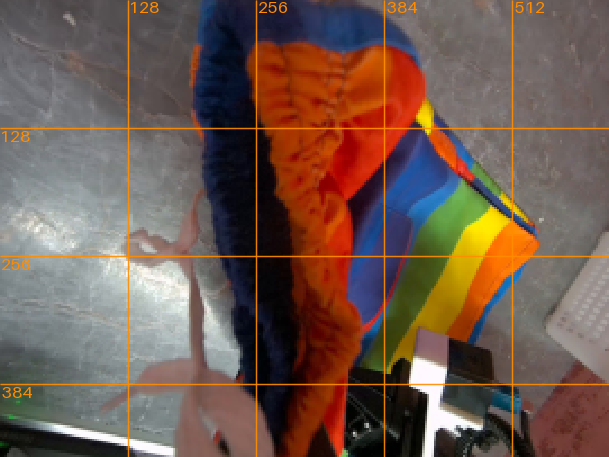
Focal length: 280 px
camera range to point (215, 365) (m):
0.241
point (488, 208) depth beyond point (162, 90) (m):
0.146
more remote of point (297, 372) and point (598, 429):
point (598, 429)
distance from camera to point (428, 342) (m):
0.203
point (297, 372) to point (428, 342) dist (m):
0.149
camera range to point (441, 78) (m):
0.262
